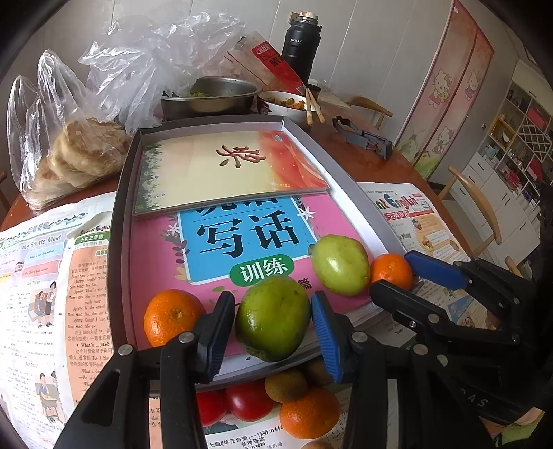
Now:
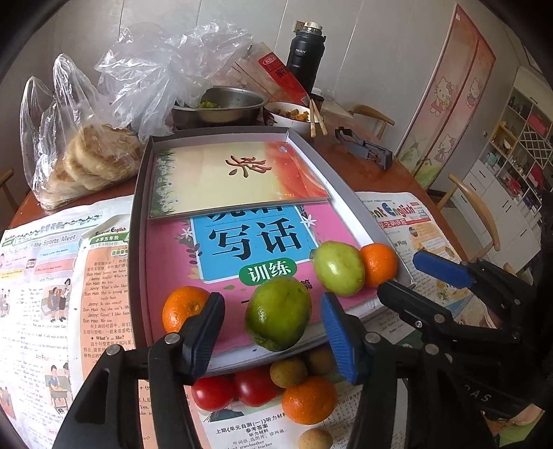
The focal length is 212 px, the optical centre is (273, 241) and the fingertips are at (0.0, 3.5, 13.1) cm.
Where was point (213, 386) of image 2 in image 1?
[202, 400]
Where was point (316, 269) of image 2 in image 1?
[315, 266]
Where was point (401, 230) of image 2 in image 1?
[405, 222]
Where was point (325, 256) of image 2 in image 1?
[324, 251]
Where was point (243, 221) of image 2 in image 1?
[234, 215]
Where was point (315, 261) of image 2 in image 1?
[313, 258]
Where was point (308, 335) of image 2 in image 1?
[307, 342]
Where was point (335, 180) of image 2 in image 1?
[334, 169]
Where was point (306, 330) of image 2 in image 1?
[305, 336]
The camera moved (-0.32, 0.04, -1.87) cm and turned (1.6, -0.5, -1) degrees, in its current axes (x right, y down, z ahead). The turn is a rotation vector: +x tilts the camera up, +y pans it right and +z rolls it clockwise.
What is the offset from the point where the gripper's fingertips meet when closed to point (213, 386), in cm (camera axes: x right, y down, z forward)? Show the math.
Same point in image 1: (202, 400)
Lens distortion: too large to triangulate
Depth ≈ 10.4 cm
Right of the camera ≈ -3.7 cm
Down from the camera ≈ 8.9 cm
Offset = (right, down, depth) − fingertips = (-3.7, 8.9, 10.4) − (0.0, 3.5, 13.1) = (-3.7, 5.4, -2.7) cm
Between the fingers? no
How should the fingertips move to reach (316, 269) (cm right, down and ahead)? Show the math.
Same point in image 1: (315, 266)
Lens distortion: small
Corrected for the turn = (315, 266) rotated by (-1.6, 0.5, 1) degrees = (317, 273)
Shift in y = 273 − 269 = 4 px, too small to triangulate
Depth ≈ 17.0 cm
Right of the camera = (x − centre x) × depth / focal length = (316 − 273) × 17.0 / 212 = 3.4 cm
Down from the camera = (y − centre y) × depth / focal length = (269 − 241) × 17.0 / 212 = 2.2 cm
Offset = (right, down, depth) − fingertips = (3.4, 2.2, 17.0) − (0.0, 3.5, 13.1) = (3.4, -1.3, 3.9) cm
Between the fingers? no
